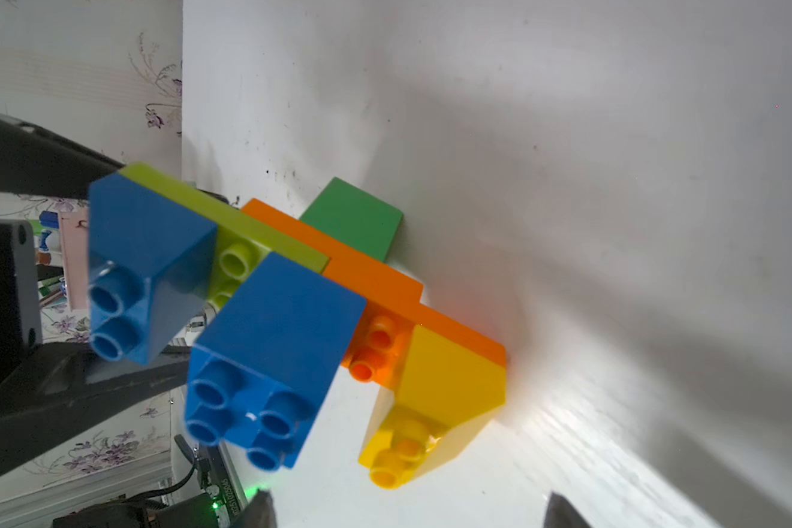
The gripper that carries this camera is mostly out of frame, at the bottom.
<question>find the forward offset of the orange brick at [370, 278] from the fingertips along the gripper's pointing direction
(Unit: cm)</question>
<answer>5.0</answer>
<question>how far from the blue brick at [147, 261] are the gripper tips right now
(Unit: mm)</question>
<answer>87</answer>
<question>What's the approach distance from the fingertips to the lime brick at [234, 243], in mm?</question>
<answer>50</answer>
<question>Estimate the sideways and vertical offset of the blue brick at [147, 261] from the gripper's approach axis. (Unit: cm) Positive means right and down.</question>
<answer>-6.5, -4.8</answer>
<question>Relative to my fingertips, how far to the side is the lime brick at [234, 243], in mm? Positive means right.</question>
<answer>-50</answer>
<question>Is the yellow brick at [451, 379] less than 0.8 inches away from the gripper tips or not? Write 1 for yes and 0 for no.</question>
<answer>0</answer>
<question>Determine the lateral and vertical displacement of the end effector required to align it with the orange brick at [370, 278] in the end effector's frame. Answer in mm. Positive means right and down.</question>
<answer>-10, -35</answer>
